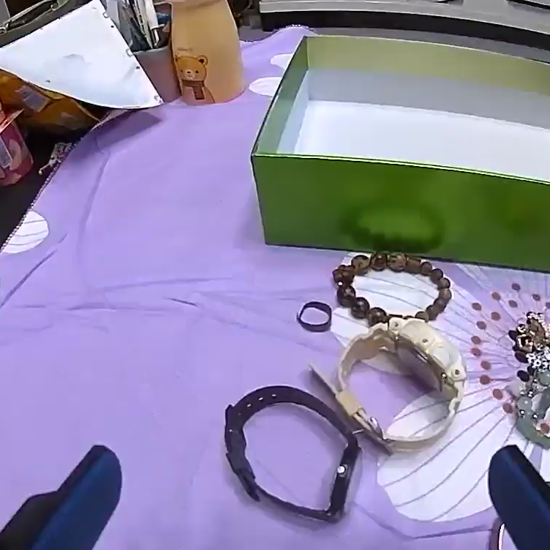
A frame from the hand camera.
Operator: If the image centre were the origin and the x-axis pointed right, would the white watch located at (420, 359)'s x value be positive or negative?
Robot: positive
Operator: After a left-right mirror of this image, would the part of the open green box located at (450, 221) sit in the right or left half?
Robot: left
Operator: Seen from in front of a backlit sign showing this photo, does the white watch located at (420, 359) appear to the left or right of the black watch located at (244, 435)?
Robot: right
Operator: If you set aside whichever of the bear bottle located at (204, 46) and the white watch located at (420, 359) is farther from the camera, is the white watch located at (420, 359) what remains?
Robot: yes
